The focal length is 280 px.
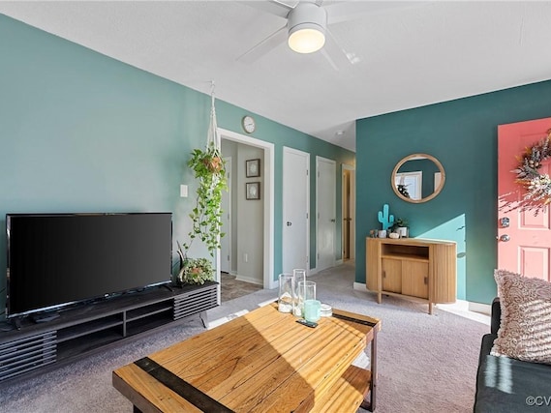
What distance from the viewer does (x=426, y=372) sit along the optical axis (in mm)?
1949

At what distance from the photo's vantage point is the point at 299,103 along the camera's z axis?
134 inches

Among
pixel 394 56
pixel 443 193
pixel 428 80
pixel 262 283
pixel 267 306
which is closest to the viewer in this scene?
pixel 267 306

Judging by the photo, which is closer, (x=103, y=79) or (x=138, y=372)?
(x=138, y=372)

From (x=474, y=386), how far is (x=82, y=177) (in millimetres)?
3171

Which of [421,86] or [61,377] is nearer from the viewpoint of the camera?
[61,377]

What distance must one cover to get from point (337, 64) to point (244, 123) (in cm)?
149

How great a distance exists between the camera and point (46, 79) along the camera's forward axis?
82.1 inches

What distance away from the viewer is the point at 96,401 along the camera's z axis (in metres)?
1.67

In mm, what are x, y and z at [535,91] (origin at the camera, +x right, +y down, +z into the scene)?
(2647, -1175, 2851)

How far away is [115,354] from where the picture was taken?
2196 millimetres

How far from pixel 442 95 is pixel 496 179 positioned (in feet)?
3.59

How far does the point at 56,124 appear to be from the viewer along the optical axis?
212 cm

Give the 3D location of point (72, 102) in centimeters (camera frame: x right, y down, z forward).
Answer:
(-159, -82, 220)

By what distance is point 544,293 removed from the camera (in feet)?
4.35

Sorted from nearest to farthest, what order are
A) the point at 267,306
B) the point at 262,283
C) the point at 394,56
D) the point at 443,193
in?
the point at 267,306 < the point at 394,56 < the point at 443,193 < the point at 262,283

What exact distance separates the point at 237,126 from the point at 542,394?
132 inches

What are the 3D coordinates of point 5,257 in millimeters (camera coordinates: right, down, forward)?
(-1822, 347, 1906)

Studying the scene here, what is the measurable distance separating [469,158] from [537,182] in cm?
69

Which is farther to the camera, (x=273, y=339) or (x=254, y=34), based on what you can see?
(x=254, y=34)

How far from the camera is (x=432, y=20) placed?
1891mm

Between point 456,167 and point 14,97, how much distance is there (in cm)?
415

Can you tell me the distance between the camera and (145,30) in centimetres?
204
